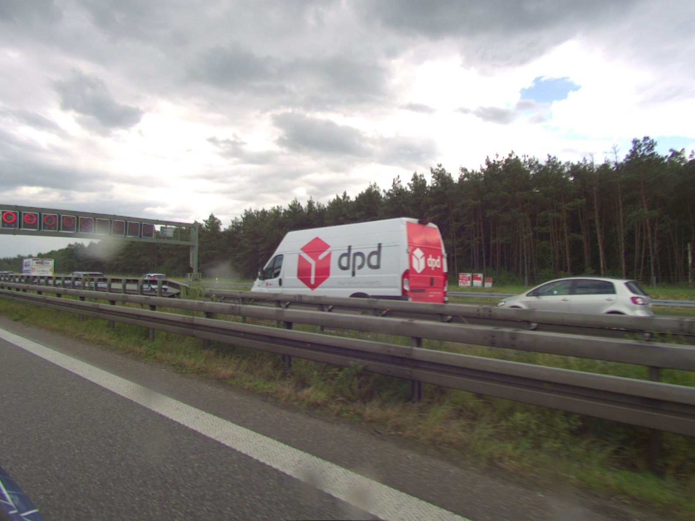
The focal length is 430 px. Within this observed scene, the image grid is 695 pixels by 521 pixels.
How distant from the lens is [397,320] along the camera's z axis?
783cm

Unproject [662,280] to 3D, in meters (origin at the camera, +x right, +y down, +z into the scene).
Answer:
(7.82, 0.48, 10.93)

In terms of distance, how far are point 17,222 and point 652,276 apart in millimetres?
55180

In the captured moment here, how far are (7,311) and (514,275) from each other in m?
14.8

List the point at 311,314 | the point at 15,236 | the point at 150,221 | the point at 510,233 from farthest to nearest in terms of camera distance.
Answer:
the point at 150,221 > the point at 15,236 > the point at 311,314 > the point at 510,233

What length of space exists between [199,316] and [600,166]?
165 feet

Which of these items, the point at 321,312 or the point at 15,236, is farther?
the point at 15,236

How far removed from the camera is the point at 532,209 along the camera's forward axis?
45.8 meters

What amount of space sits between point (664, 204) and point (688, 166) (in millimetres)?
8850

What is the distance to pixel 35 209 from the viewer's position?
1858 inches

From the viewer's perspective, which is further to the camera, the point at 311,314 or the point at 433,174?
the point at 433,174

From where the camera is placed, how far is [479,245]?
883 cm

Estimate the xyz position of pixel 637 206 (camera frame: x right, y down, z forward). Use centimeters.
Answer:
(2939, -534, 4457)

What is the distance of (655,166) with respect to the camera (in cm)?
3738

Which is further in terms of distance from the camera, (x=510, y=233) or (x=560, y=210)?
(x=560, y=210)

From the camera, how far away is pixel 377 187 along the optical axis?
65.5 m

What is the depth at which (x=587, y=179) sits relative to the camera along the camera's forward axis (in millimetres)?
44842

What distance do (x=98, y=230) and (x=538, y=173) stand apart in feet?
173

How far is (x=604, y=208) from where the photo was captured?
4811cm

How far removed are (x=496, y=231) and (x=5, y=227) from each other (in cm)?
5363

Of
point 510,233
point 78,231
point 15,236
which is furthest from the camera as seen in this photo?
point 78,231

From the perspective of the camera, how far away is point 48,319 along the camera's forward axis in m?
10.8

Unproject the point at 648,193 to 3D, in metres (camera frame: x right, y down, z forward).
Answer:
(29.31, -6.31, 42.83)
